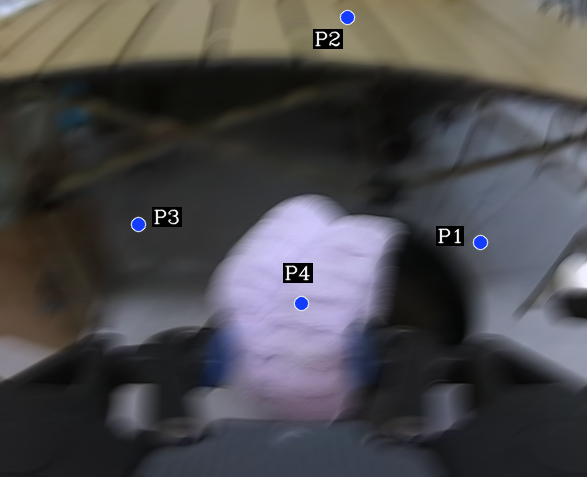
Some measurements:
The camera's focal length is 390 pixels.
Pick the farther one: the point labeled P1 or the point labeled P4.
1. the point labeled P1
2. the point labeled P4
1
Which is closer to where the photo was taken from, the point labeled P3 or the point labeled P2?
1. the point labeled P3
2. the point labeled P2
2
